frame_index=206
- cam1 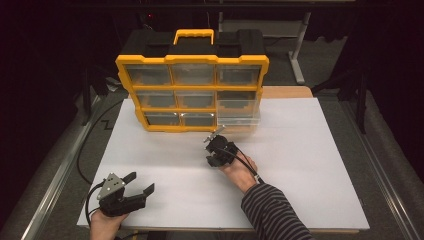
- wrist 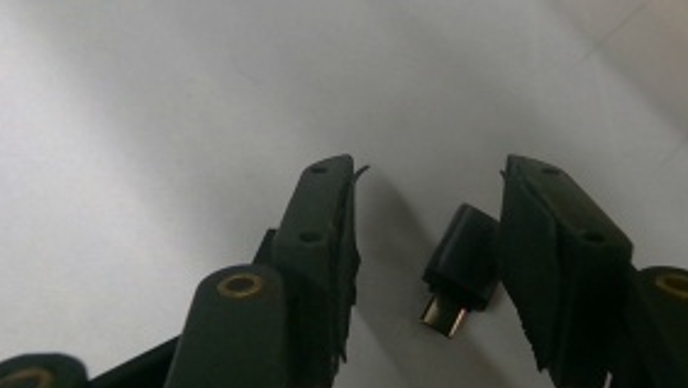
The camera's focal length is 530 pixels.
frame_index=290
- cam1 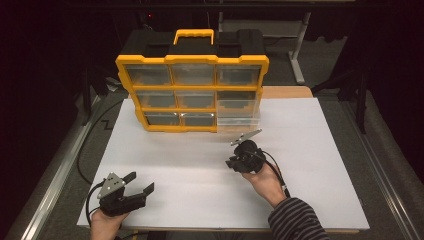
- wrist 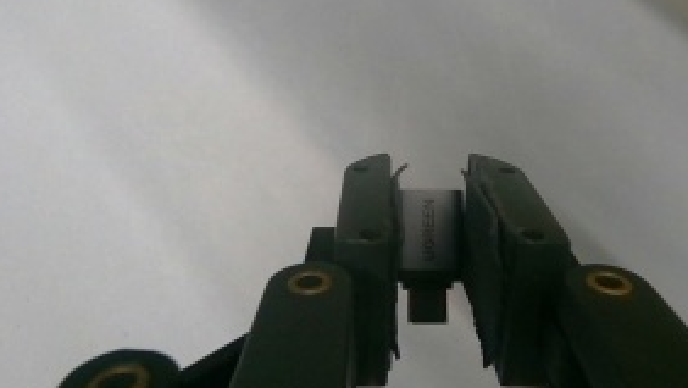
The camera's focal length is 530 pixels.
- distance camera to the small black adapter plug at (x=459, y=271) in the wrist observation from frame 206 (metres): 0.108
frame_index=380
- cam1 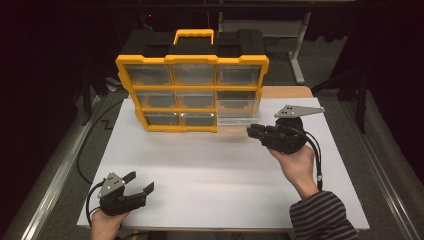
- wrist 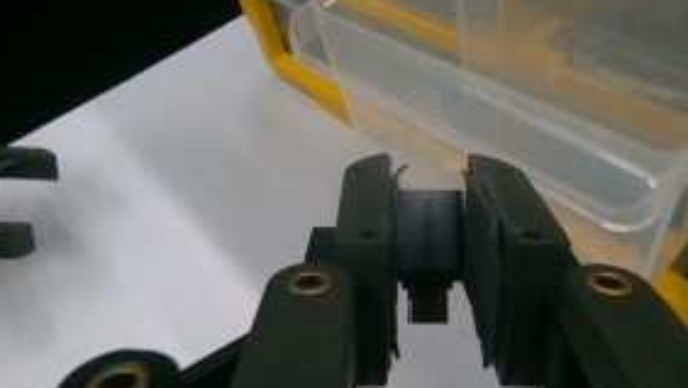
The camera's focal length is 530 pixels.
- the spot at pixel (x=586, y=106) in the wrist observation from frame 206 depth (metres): 0.124
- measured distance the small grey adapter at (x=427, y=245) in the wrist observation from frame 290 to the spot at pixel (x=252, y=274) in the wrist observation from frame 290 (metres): 0.080
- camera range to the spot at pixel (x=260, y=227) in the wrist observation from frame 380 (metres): 0.374
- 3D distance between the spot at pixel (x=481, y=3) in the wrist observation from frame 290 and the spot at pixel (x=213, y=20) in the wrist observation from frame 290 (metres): 0.090
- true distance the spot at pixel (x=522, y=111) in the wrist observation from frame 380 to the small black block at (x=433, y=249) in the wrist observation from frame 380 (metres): 0.041
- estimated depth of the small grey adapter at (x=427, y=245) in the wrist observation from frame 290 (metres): 0.087
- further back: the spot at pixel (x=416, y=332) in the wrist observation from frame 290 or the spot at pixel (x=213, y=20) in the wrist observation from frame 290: spot at pixel (x=213, y=20) in the wrist observation from frame 290
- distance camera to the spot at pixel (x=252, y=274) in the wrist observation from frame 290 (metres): 0.155
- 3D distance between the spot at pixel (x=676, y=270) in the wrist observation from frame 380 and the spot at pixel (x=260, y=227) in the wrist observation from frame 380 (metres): 0.255
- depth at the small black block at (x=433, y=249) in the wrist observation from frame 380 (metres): 0.096
